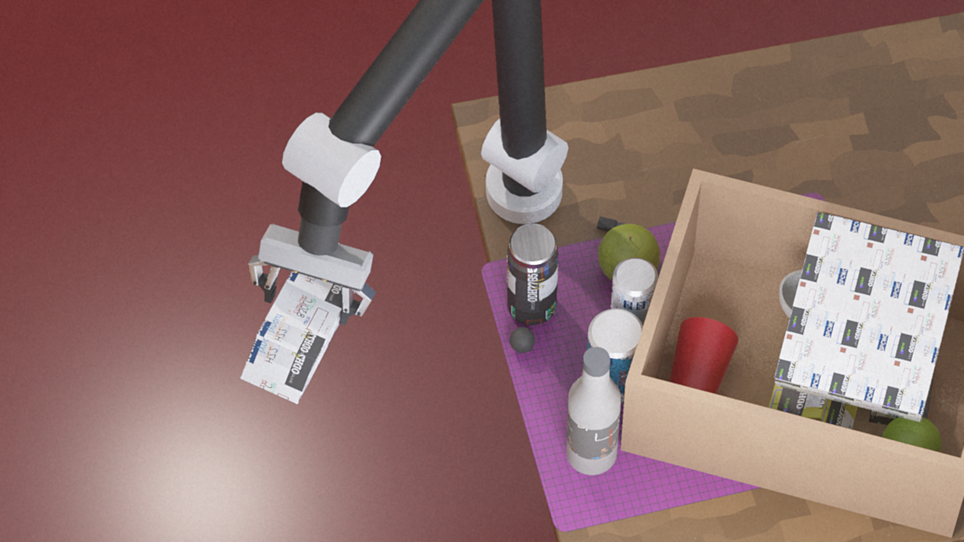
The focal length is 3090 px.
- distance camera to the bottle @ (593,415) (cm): 353
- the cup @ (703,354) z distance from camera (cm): 365
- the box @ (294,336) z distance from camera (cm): 339
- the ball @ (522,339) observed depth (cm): 371
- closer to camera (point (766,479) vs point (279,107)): point (766,479)
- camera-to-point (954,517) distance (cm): 356
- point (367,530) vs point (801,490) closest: point (801,490)
